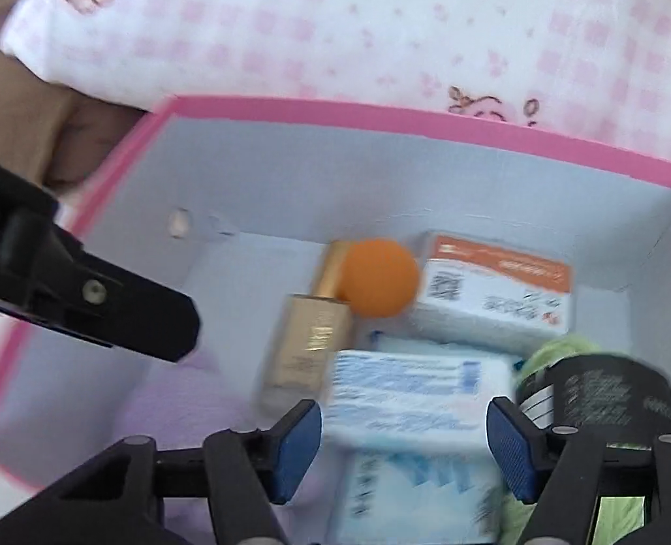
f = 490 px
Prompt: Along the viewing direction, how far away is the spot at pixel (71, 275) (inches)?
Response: 3.6

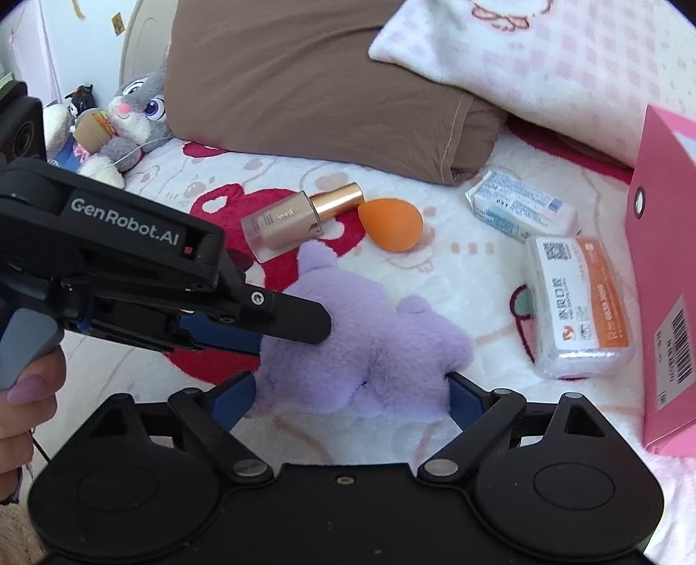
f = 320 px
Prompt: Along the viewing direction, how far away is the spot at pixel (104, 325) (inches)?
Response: 4.6

